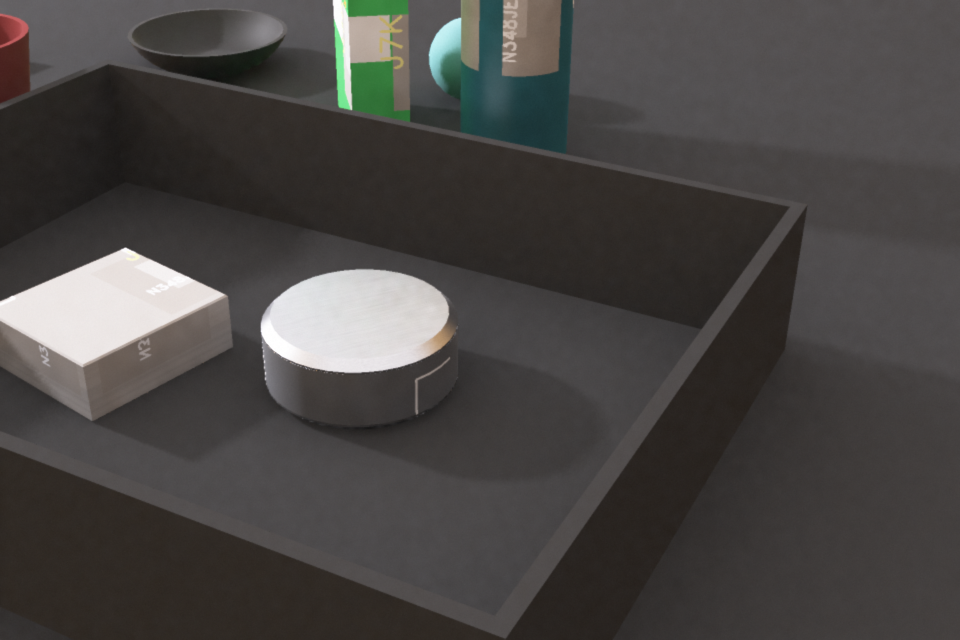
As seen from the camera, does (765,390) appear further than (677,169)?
No

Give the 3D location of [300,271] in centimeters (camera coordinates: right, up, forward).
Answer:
(-9.2, 2.5, 64.8)

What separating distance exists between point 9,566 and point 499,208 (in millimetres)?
297

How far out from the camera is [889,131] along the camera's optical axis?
2.732 feet

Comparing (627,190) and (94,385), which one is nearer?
(94,385)

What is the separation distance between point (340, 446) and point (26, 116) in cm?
27.9

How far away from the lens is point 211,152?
2.291ft

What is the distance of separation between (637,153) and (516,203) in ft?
0.656

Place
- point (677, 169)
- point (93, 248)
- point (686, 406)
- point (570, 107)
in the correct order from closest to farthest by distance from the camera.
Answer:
point (686, 406)
point (93, 248)
point (677, 169)
point (570, 107)

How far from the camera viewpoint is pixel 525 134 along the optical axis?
0.747 metres

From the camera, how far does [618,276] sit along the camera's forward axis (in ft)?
2.003

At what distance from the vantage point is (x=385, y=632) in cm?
34.6

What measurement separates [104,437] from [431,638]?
234mm

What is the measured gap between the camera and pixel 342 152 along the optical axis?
2.150 feet

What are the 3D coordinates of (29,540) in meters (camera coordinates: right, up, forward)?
(-0.147, -0.072, 0.410)

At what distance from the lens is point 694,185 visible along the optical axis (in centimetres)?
57.1

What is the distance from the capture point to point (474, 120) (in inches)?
29.66
